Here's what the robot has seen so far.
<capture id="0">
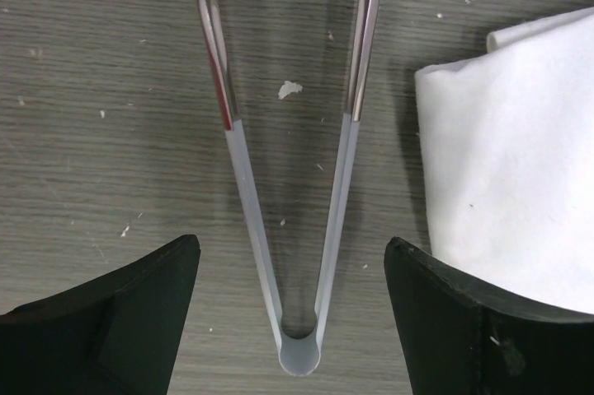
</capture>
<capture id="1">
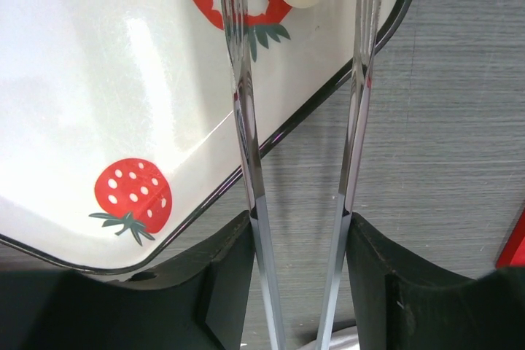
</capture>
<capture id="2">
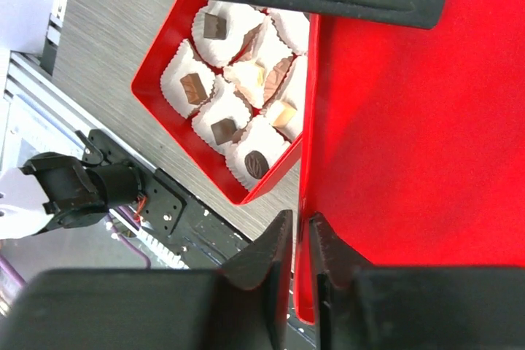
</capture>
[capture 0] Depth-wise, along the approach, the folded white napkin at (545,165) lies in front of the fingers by 0.9 inches.
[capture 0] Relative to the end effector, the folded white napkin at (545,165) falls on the right.
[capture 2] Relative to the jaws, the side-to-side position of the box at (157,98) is 7.2 inches left.
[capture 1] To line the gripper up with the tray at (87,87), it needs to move 3.9 inches left.
